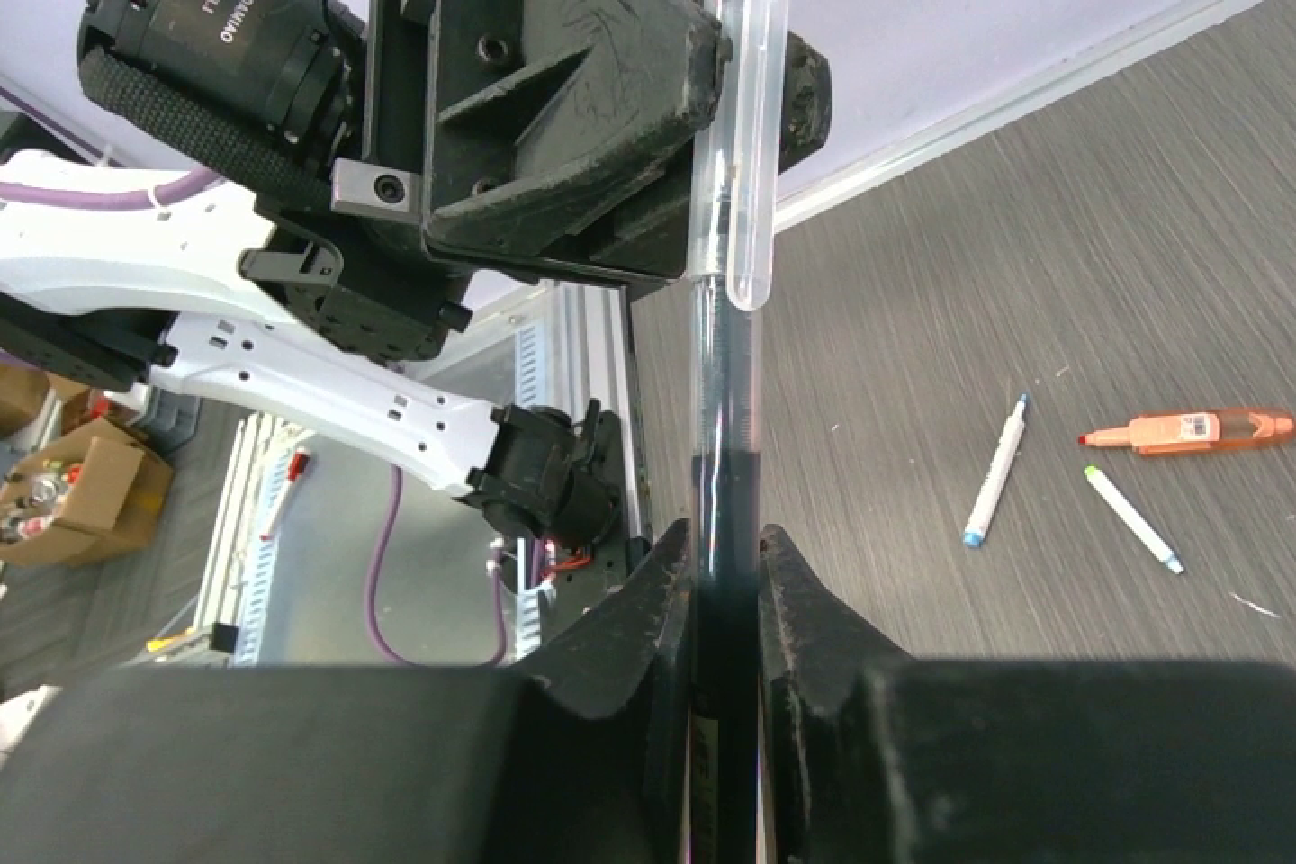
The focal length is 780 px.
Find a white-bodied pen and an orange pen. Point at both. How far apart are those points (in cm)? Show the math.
White-bodied pen: at (1010, 436), depth ≈ 52.7 cm
Orange pen: at (1223, 427), depth ≈ 46.3 cm
Gap across the image ≈ 10.6 cm
Depth gap = 52.7 − 46.3 = 6.4 cm
Straight-line distance = √(gap across the image² + depth gap²) = √(10.6² + 6.4²) = 12.4 cm
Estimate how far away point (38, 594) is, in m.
2.781
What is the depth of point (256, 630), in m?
0.812
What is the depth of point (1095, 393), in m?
0.520
